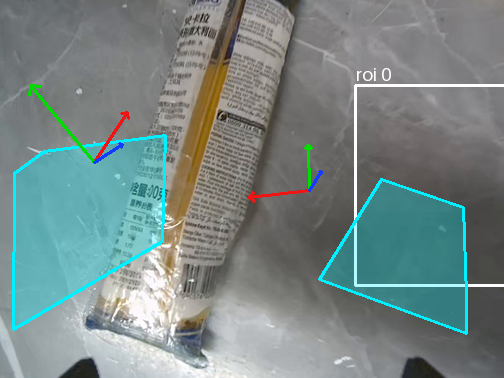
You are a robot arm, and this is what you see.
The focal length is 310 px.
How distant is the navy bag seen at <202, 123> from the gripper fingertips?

Approximately 14.5cm.

